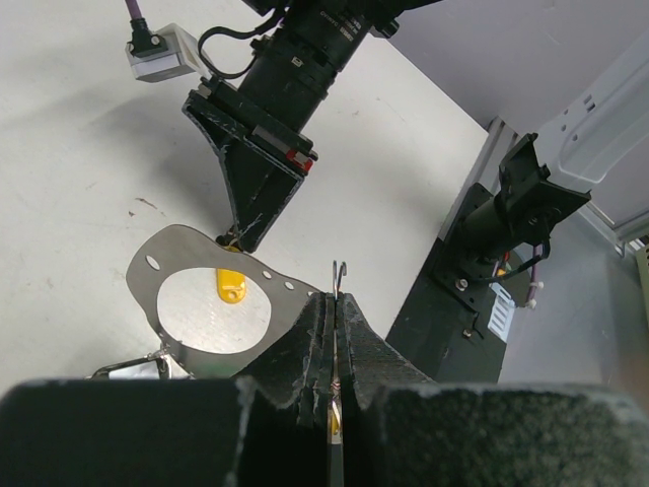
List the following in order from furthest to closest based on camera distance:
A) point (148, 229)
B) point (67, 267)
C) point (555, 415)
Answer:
point (148, 229)
point (67, 267)
point (555, 415)

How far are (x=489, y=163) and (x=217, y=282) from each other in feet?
1.478

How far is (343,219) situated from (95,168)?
8.93 inches

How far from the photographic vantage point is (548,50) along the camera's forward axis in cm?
63.8

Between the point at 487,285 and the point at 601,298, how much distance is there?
24.9cm

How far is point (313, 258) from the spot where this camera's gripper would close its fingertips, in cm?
26.3

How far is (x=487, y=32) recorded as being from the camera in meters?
0.661

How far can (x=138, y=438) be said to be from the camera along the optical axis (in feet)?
0.103

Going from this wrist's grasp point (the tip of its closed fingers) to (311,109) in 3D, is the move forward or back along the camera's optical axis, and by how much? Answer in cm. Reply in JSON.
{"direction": "forward", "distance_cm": 17.8}

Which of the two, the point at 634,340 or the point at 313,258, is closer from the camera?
the point at 313,258

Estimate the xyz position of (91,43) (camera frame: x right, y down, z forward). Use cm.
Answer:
(-21.5, -18.5, 41.2)

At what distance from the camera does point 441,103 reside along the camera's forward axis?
650 mm

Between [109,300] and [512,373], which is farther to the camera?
[512,373]

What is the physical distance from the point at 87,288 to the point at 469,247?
387mm

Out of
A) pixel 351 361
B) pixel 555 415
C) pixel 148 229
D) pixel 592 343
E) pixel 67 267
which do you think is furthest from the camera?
pixel 592 343

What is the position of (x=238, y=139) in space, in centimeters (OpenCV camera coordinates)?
(-6.1, -7.4, 31.6)

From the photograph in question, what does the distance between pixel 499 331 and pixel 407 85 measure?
365 millimetres

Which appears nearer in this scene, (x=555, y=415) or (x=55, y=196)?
(x=555, y=415)

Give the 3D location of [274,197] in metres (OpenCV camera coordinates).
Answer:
(-0.038, -0.036, 0.343)

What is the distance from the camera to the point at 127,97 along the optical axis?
402 mm

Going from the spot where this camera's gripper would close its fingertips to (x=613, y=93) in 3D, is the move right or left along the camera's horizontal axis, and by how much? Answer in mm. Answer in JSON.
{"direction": "right", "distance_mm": 227}

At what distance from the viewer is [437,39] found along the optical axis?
0.699 meters

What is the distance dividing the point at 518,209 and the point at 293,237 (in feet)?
0.740

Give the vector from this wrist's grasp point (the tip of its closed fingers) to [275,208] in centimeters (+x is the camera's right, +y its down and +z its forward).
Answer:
(-4.2, -4.7, 19.7)

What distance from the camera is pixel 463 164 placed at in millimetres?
604

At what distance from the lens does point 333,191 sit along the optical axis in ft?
1.525

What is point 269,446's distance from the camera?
43mm
